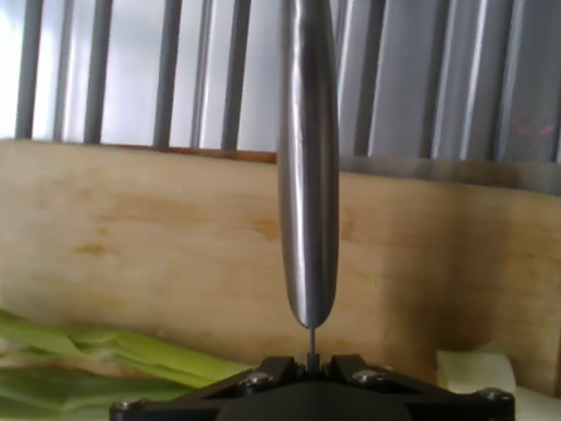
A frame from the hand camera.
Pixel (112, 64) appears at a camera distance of 0.345 metres.
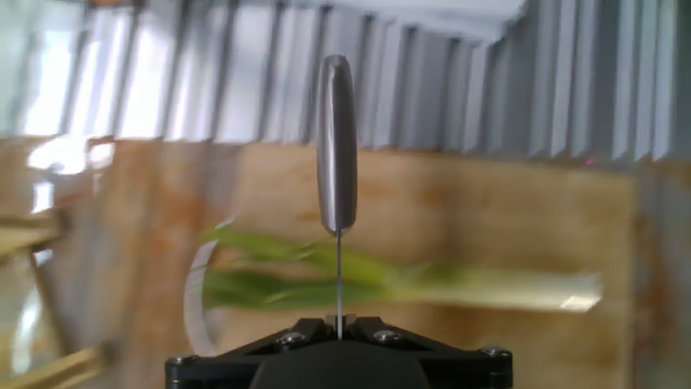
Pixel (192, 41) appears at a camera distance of 0.423 metres.
